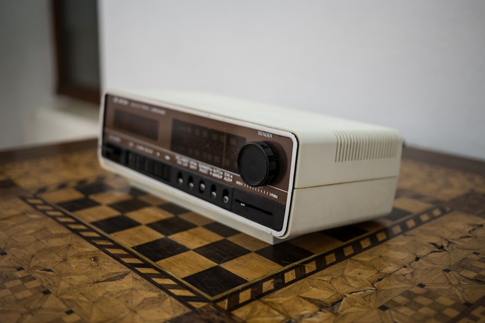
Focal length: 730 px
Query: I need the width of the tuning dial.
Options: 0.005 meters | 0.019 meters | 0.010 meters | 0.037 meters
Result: 0.037 meters
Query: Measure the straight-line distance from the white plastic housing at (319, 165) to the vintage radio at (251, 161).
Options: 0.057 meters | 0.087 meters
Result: 0.057 meters
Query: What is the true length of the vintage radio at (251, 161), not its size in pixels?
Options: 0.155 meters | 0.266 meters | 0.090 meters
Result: 0.266 meters
